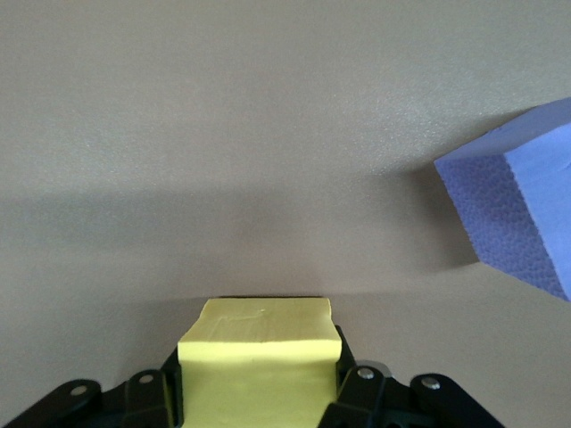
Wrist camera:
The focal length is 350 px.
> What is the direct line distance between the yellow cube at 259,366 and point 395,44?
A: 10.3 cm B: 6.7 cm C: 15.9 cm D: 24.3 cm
C
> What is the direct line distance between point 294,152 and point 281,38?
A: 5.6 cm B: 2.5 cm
A
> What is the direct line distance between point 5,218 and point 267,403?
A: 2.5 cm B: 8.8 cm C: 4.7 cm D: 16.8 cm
D
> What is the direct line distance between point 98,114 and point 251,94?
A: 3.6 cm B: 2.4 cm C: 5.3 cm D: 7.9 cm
D
